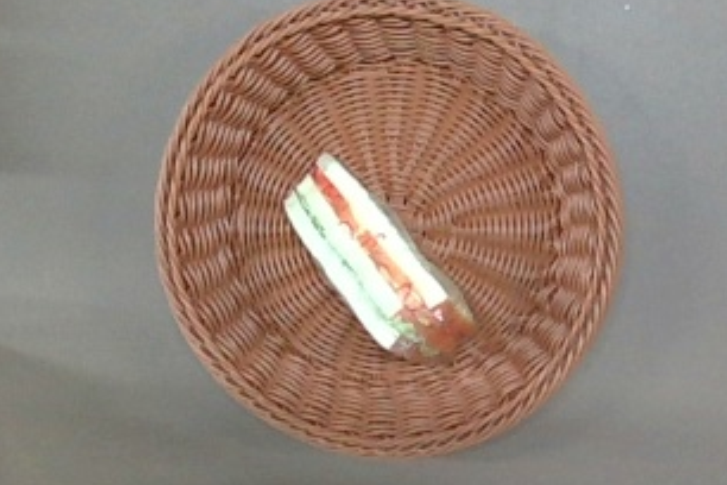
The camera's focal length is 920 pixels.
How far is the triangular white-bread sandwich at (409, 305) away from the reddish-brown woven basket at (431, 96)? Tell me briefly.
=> The triangular white-bread sandwich at (409, 305) and the reddish-brown woven basket at (431, 96) are 6.5 in apart.
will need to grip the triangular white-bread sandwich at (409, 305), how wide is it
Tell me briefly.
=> For the triangular white-bread sandwich at (409, 305), the width is 2.0 in.
